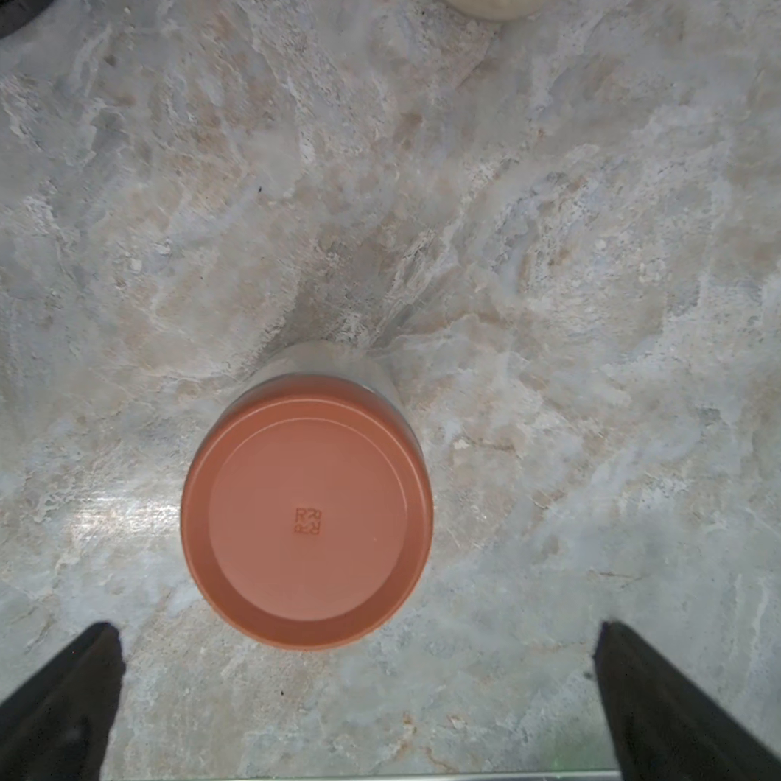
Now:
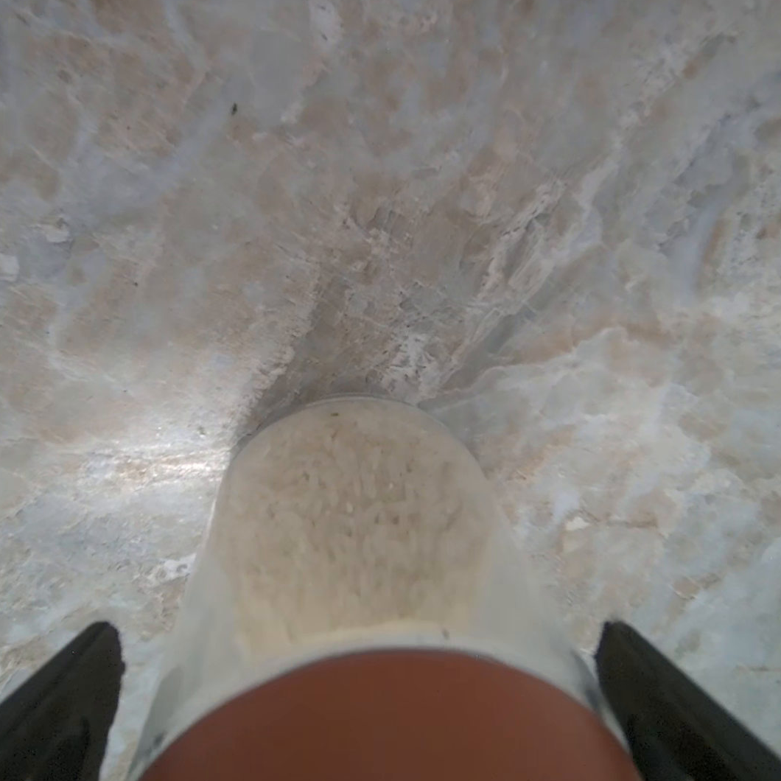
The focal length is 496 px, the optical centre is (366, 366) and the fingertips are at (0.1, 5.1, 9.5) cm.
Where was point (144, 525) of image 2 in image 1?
[190, 426]
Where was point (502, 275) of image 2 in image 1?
[402, 281]
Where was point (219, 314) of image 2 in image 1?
[244, 296]
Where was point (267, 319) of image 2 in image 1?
[271, 300]
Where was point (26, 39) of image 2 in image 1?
[162, 156]
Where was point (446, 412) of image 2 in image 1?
[374, 361]
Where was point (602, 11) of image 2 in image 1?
[446, 147]
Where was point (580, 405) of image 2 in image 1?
[455, 362]
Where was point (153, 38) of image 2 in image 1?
[223, 156]
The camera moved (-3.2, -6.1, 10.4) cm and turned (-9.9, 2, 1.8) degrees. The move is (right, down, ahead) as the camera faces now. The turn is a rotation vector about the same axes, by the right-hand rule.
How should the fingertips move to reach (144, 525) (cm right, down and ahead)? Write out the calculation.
In image 1: (190, 426)
Lens distortion: small
Corrected for the turn = (190, 426) rotated by (9.9, -2, -1.8) degrees = (172, 346)
Parallax in y = 346 - 525 = -179 px
Pixels from centre = 346 - 366 = -20 px
Depth = (focal length * move down - pixels from centre * move ahead) / parallax = (496 * (-6.1) - (-20) * 10.4) / (-179) = (-3025.6 - (-208)) / (-179) = -2817.6 / (-179) = 15.7 cm
Right of the camera: about -7.1 cm
Down from the camera: about 4.7 cm
Offset = (right, down, depth) - fingertips = (-7.1, 4.7, 15.7) - (0.1, 5.1, 9.5) = (-7.2, -0.4, 6.2) cm
Between the fingers? no
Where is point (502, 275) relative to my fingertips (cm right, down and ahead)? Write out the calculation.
In image 1: (402, 281)
Lens distortion: small
Corrected for the turn = (402, 281) rotated by (9.9, -2, -1.8) degrees = (382, 189)
Parallax in x = 382 - 502 = -120 px
Pixels from centre = 382 - 366 = 16 px
Depth = (focal length * move right - pixels from centre * move ahead) / parallax = (496 * (-3.2) - 16 * 10.4) / (-120) = (-1587.2 - 166.4) / (-120) = -1753.6 / (-120) = 14.6 cm
Right of the camera: about 4.0 cm
Down from the camera: about -2.5 cm
Offset = (right, down, depth) - fingertips = (4.0, -2.5, 14.6) - (0.1, 5.1, 9.5) = (3.9, -7.6, 5.1) cm
Between the fingers? no
